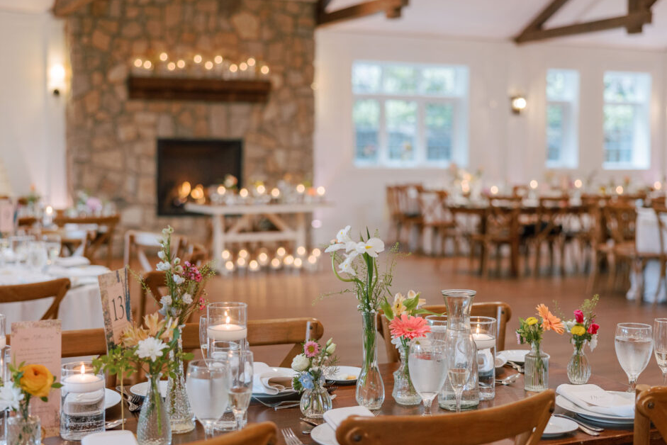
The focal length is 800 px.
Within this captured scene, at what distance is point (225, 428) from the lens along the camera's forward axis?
1738mm

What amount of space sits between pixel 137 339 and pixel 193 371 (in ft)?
0.51

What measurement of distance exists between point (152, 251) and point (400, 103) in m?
4.48

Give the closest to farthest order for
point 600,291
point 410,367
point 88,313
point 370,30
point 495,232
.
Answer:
1. point 410,367
2. point 88,313
3. point 600,291
4. point 495,232
5. point 370,30

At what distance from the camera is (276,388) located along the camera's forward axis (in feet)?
6.68

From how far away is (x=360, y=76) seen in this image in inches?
466

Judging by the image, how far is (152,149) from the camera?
10286mm

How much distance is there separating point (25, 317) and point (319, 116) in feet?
26.8

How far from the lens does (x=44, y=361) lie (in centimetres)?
172

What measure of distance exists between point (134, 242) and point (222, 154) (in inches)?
239

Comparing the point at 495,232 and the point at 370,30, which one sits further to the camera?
the point at 370,30

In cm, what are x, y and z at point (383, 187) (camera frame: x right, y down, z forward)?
(73, -52, 1180)

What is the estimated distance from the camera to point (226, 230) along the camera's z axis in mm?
10314

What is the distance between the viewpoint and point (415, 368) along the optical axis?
1.83 metres

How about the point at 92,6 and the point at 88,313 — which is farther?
the point at 92,6

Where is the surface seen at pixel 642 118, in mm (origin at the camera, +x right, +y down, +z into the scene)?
(5334, -1792, 13777)

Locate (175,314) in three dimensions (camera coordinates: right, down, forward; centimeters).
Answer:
(-36, 21, 182)

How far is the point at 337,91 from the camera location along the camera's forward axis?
37.7ft

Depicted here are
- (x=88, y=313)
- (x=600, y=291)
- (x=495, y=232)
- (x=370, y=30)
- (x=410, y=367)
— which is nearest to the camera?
(x=410, y=367)

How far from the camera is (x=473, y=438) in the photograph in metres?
1.43

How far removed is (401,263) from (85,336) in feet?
25.1

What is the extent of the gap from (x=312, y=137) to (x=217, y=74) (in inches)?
61.6

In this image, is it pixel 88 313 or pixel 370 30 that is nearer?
pixel 88 313
